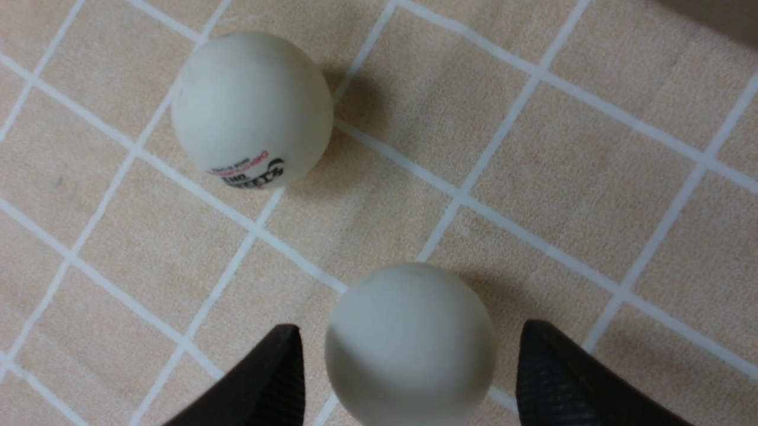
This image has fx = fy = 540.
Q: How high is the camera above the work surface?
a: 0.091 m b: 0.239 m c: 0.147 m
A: c
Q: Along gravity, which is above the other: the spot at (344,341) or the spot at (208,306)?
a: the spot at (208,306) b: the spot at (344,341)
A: b
